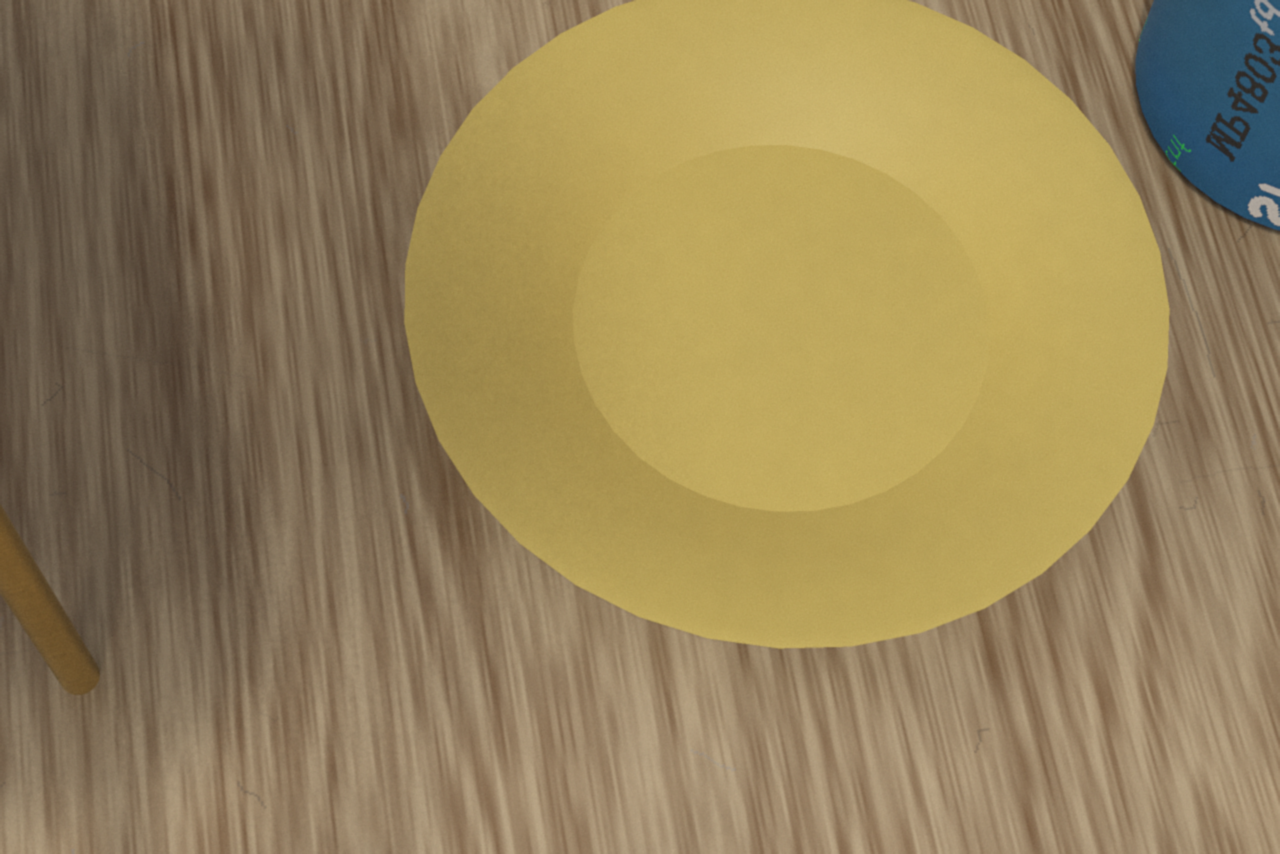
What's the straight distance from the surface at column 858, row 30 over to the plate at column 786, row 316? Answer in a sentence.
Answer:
My estimate is 2.7 inches.
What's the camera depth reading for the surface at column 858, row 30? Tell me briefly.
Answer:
Around 18.3 inches.
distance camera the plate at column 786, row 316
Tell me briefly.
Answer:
Maybe 17.6 inches.
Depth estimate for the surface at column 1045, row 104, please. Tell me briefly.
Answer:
18.0 inches.
